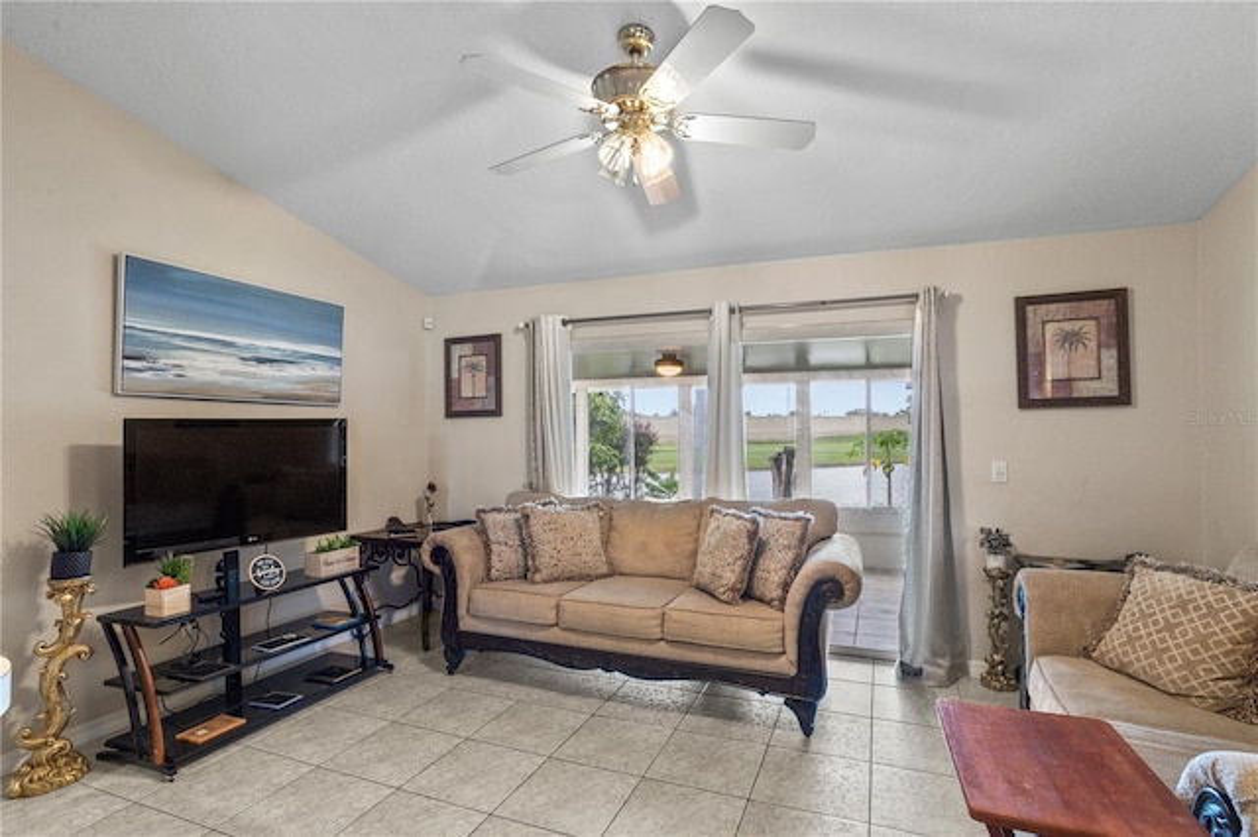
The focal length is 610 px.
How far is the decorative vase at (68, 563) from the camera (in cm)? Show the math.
Endpoints: (49, 565), (91, 565)
True span ≈ 16.4 cm
Span in pixels = 91 − 49 = 42 px
Depth = focal length × true span / span in pixels = 610 × 16.4 / 42 = 238.2 cm
